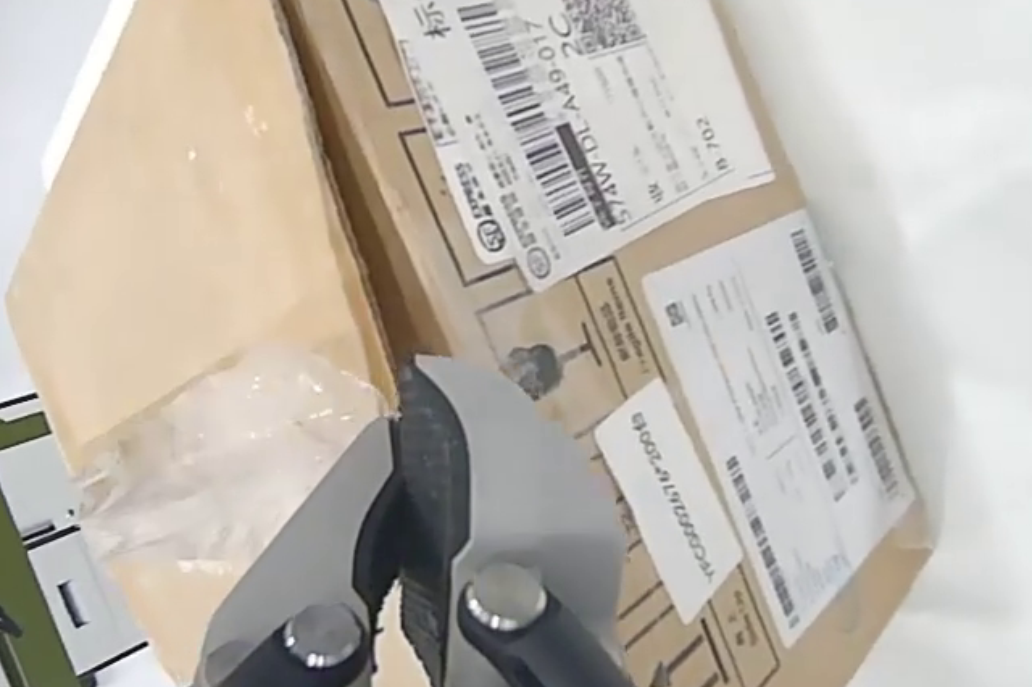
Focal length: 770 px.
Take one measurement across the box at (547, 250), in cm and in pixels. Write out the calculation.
True span ≈ 24.9 cm
Edges: (111, 57), (879, 397)
Apparent span = √((879 - 111)² + (397 - 57)²) = 840 px
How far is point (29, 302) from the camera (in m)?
0.339
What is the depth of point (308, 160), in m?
0.147
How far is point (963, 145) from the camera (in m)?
0.206
